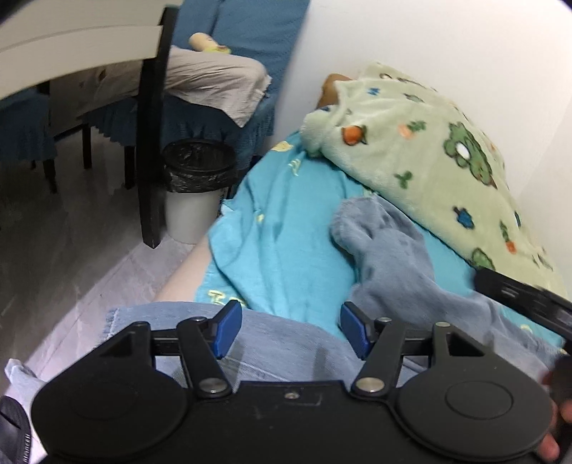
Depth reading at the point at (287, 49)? around 31.7 inches
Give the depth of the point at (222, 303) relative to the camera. around 9.7 inches
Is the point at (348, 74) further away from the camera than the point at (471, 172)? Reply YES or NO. YES
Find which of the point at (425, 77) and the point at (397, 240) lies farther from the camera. the point at (425, 77)
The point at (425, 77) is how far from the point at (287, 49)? around 21.4 inches
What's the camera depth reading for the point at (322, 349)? around 8.4 inches
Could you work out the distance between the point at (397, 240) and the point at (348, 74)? around 35.0 inches
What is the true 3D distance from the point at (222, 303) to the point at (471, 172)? around 22.9 inches
